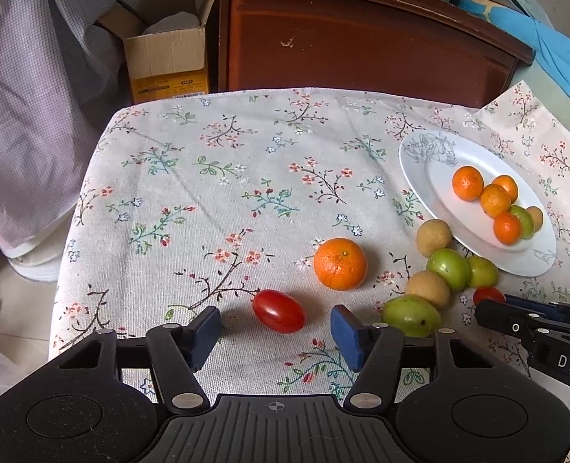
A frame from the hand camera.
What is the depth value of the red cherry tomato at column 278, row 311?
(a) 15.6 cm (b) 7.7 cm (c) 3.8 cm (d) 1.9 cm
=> a
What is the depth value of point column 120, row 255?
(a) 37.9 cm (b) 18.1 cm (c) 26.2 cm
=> b
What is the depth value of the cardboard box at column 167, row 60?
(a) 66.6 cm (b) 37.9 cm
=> b
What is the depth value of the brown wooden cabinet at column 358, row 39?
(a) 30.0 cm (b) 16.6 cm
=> a
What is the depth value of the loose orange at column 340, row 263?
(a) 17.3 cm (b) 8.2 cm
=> a
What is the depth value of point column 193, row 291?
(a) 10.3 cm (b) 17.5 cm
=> b
